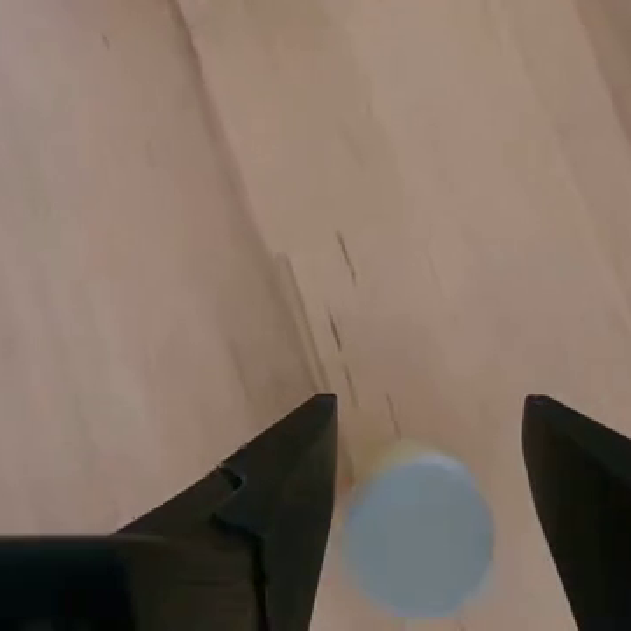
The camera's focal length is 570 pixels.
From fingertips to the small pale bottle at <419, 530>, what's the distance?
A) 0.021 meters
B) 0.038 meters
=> A) 0.021 meters
